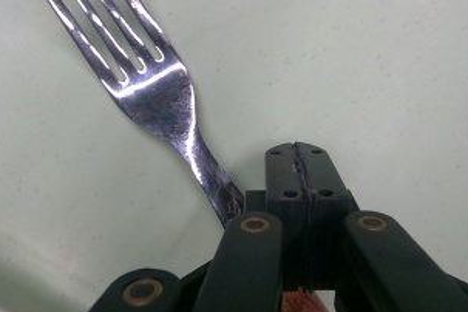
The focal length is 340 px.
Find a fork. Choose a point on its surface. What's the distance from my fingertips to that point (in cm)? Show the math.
Where the fingertips would meet: pixel (300, 191), depth ≈ 11.2 cm
Fork: pixel (150, 87), depth ≈ 10.6 cm
Forward = object depth - fingertip depth = 10.6 - 11.2 = -0.6 cm
Right of the fingertips ≈ -4.8 cm
Down from the fingertips ≈ -3.3 cm
Total distance = sqrt(forward^2 + right^2 + down^2) = sqrt((-0.6)^2 + (-4.8)^2 + (-3.3)^2) = 5.9 cm
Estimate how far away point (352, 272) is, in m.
0.070
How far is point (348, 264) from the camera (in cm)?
7.2
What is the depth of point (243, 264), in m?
0.061
